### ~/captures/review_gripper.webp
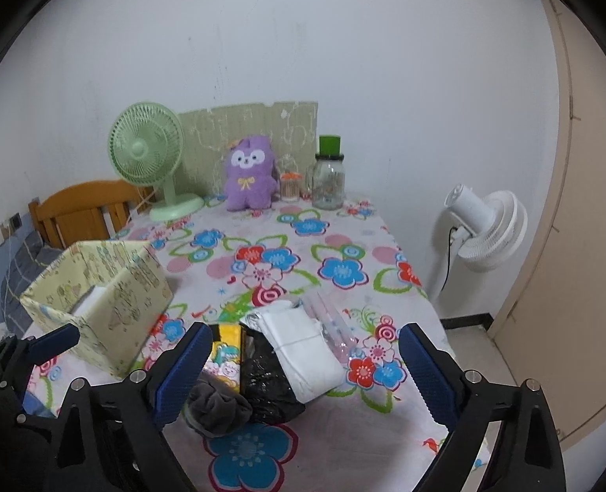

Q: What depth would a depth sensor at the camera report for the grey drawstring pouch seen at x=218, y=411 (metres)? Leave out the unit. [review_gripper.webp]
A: 0.145
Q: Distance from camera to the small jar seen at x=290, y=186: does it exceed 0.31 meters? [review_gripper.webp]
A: Yes.
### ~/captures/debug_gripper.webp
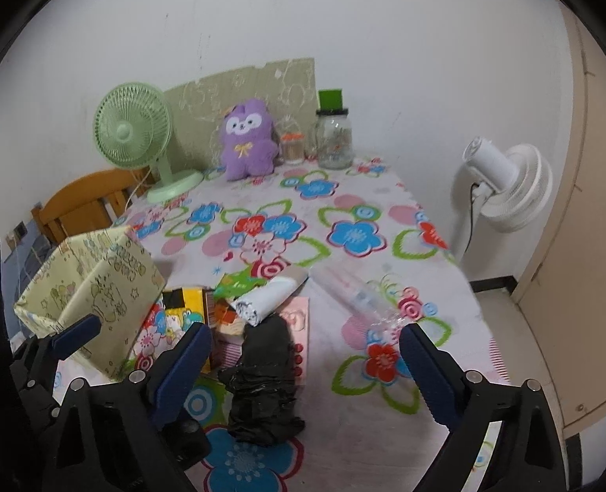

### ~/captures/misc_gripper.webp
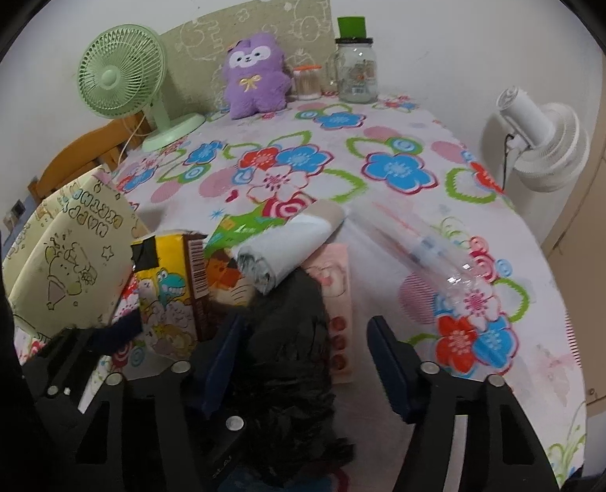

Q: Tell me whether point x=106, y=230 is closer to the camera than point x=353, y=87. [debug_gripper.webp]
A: Yes.
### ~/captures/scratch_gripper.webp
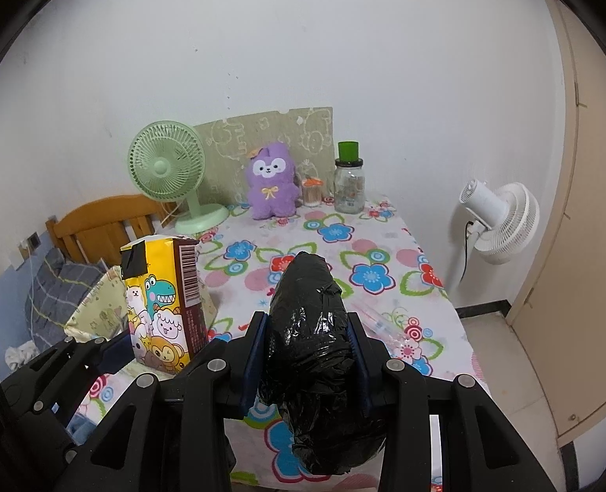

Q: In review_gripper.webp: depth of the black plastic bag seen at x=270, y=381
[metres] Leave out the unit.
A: 0.185
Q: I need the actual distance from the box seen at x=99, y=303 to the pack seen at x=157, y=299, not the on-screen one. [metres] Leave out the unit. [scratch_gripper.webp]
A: 0.330
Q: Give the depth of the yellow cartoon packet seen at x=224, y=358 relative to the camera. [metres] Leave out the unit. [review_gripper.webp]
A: 0.196
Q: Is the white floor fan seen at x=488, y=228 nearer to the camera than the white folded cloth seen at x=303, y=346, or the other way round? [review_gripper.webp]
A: white folded cloth
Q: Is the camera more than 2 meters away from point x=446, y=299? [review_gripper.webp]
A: No.
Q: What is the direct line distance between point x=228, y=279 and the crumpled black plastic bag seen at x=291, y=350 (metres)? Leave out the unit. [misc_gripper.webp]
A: 0.063
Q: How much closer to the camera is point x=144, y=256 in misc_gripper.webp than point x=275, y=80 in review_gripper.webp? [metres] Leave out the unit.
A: 0.447
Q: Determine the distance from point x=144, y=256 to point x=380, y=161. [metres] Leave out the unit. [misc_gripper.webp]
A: 0.239
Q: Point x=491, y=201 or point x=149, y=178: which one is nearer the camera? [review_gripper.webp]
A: point x=149, y=178
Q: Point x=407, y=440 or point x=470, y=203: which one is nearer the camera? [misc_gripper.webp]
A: point x=407, y=440
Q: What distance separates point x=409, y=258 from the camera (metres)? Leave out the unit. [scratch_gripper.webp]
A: 0.444
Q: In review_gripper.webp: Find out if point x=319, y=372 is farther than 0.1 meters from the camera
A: Yes.
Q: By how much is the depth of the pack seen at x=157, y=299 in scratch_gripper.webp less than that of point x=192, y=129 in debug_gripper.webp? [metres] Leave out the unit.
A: 0.496
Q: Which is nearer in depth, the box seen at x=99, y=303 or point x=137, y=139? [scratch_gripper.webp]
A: box seen at x=99, y=303
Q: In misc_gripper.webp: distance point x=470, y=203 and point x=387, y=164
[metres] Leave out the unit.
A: 0.098
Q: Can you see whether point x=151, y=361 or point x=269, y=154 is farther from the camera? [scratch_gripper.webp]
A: point x=269, y=154
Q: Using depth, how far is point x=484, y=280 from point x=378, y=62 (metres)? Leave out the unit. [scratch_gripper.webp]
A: 1.056
